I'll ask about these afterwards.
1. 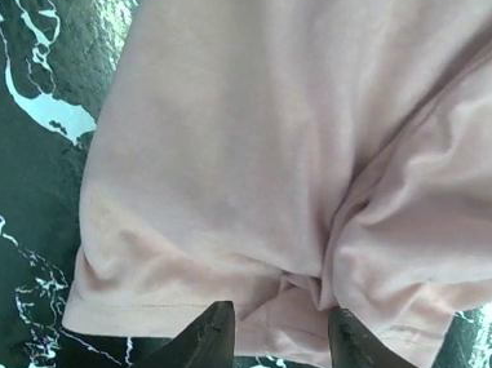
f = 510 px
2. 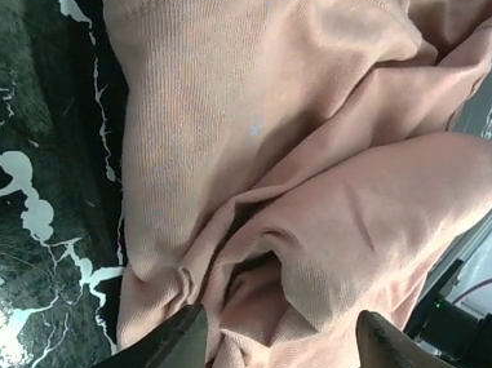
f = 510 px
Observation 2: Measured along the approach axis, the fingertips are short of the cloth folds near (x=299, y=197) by 3.6 centimeters.
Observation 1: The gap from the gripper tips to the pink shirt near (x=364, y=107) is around 8.1 centimeters.
